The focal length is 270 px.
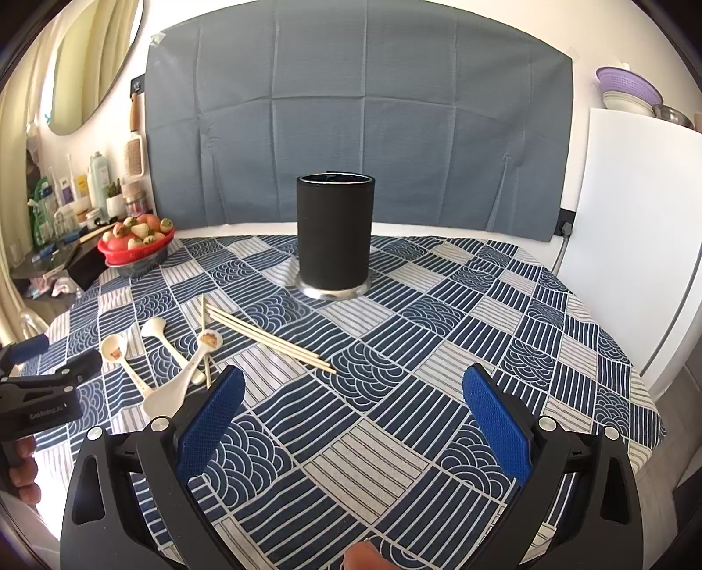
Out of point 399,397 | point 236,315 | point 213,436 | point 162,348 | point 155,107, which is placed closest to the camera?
point 213,436

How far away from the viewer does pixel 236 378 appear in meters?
0.10

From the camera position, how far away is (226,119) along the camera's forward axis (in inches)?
19.22

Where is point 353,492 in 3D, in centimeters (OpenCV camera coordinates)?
(0.3, 15.1, 16.2)

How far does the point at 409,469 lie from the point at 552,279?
1.616 feet

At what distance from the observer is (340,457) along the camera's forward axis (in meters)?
0.19

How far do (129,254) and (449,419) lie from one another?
54.1 centimetres

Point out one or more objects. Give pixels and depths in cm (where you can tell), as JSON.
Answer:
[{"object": "spoons", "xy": [171, 350], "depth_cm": 26.5}, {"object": "holder", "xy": [335, 228], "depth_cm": 33.2}, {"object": "white cabinet", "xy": [640, 246]}]

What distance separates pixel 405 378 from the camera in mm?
264

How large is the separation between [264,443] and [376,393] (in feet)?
0.38

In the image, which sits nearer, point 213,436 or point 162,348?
point 213,436

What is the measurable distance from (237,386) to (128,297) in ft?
1.35

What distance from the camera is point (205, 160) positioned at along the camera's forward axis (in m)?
0.54

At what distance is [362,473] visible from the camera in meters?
0.18

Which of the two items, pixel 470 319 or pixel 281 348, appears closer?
pixel 281 348

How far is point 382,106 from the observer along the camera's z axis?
488mm

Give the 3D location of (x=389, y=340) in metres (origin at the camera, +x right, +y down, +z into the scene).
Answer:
(0.047, 0.058, 0.312)

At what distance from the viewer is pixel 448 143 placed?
0.53 meters
